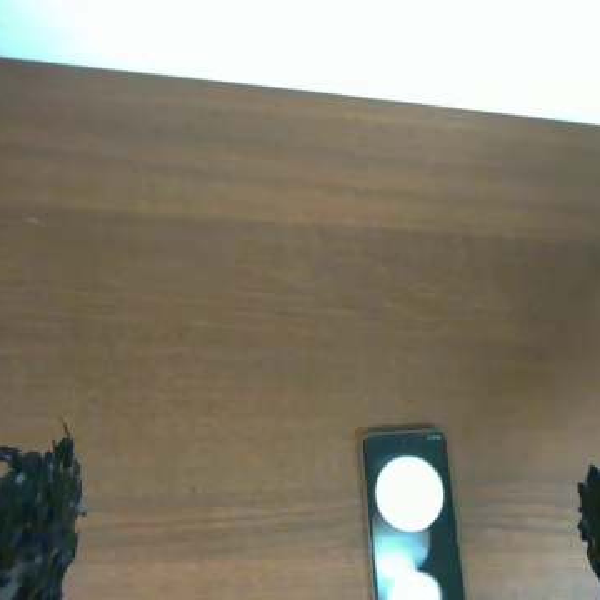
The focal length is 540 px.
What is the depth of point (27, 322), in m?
0.424
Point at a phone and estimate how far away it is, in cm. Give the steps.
Location: (414, 542)
Endpoints: (369, 518), (454, 509)
Size in pixels = √((454 − 369)² + (518 − 509)²) = 85 px
Physical size ≈ 6.9 cm
Distance from the camera = focal length × physical size ÷ size in pixels = 540 × 6.9 ÷ 85 = 43.8 cm
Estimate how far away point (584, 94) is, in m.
0.563
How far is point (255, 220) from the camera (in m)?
0.491
